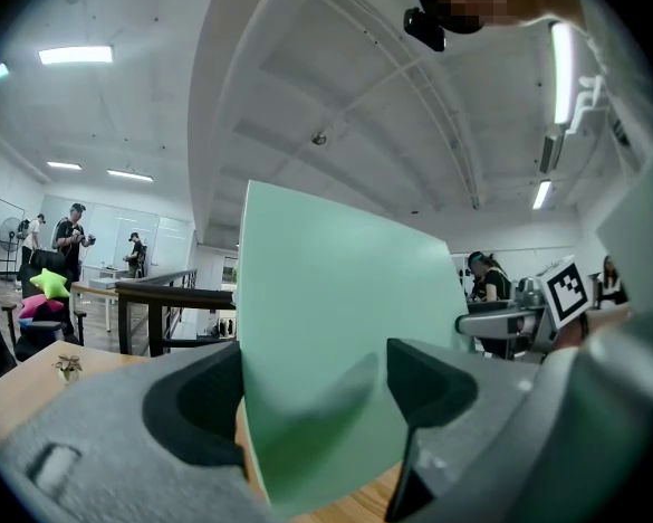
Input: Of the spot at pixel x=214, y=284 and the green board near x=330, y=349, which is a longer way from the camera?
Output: The spot at pixel x=214, y=284
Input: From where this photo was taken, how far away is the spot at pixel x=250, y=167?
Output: 346 cm
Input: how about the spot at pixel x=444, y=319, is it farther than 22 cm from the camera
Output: No
